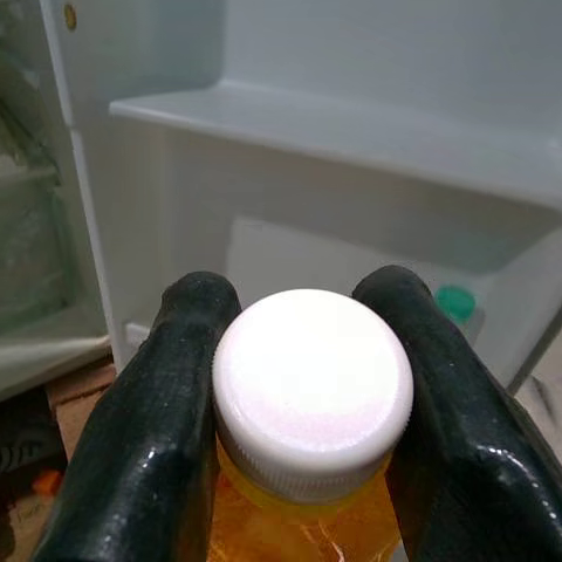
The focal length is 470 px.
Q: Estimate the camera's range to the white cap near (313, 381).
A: approximately 6.5 centimetres
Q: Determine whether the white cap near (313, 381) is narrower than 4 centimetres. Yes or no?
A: yes
